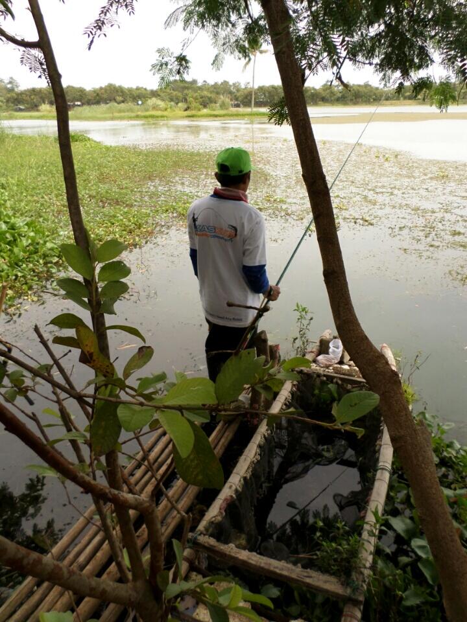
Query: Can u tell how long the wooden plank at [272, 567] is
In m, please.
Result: ~0.587 metres
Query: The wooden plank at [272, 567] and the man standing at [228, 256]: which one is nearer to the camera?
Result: The wooden plank
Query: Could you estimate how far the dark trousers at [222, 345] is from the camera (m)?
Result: ~3.024 metres
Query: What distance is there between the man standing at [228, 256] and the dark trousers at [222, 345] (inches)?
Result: ~19.6 inches
